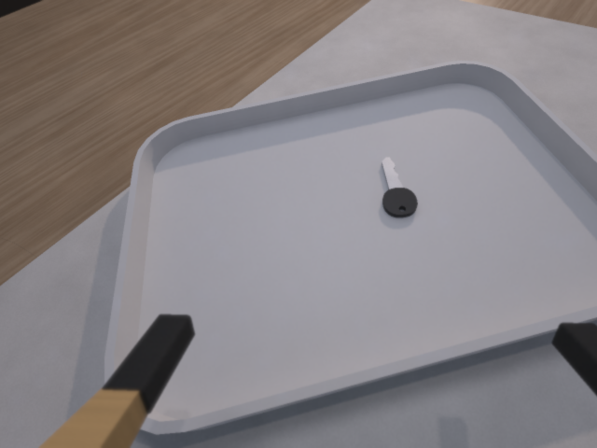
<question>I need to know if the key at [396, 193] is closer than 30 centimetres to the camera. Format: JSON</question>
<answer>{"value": true}</answer>
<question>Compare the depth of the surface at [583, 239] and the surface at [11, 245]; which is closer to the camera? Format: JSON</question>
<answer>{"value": "surface at [583, 239]"}</answer>
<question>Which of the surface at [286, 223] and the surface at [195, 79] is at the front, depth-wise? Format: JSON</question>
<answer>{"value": "surface at [286, 223]"}</answer>
